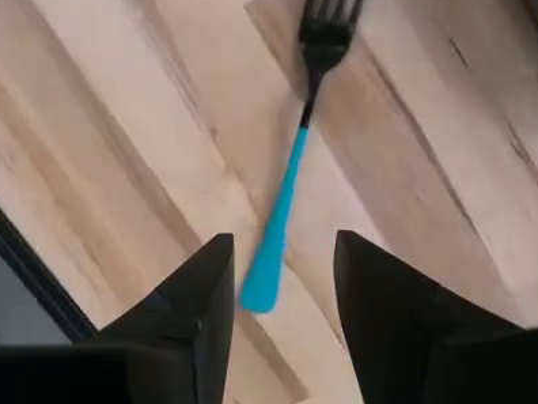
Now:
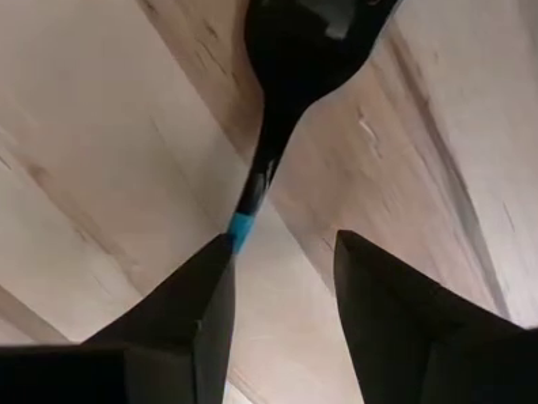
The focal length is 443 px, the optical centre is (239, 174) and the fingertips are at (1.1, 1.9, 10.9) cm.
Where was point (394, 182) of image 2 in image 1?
[378, 121]
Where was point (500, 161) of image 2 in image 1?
[430, 107]
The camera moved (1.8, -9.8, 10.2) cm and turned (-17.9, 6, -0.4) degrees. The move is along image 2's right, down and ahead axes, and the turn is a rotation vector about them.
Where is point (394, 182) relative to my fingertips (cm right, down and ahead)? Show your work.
Match in image 1: (378, 121)
Lens distortion: small
Corrected for the turn = (378, 121) rotated by (17.9, -6, 0.4) degrees = (339, -25)
Parallax in y = -25 − 182 = -207 px
Pixels from centre = -25 − 174 = -199 px
Depth = (focal length × move down − pixels from centre × move ahead) / parallax = (443 × (-9.8) − (-199) × 10.2) / (-207) = (-4341.4 − (-2029.8)) / (-207) = -2311.6 / (-207) = 11.2 cm
Right of the camera = (x − centre x) × depth / focal length = (394 − 239) × 11.2 / 443 = 3.9 cm
Down from the camera = (y − centre y) × depth / focal length = (182 − 174) × 11.2 / 443 = 0.2 cm
From the fingertips = (right, down, depth) − fingertips = (3.9, 0.2, 11.2) − (1.1, 1.9, 10.9) = (2.8, -1.7, 0.3) cm
Between the fingers? maybe
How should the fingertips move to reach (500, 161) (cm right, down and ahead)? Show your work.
Match in image 1: (430, 107)
Lens distortion: small
Corrected for the turn = (430, 107) rotated by (17.9, -6, 0.4) degrees = (394, -39)
Parallax in y = -39 − 161 = -200 px
Pixels from centre = -39 − 174 = -213 px
Depth = (focal length × move down − pixels from centre × move ahead) / parallax = (443 × (-9.8) − (-213) × 10.2) / (-200) = (-4341.4 − (-2172.6)) / (-200) = -2168.8 / (-200) = 10.8 cm
Right of the camera = (x − centre x) × depth / focal length = (500 − 239) × 10.8 / 443 = 6.4 cm
Down from the camera = (y − centre y) × depth / focal length = (161 − 174) × 10.8 / 443 = -0.3 cm
From the fingertips = (right, down, depth) − fingertips = (6.4, -0.3, 10.8) − (1.1, 1.9, 10.9) = (5.3, -2.2, -0.1) cm
Between the fingers? no
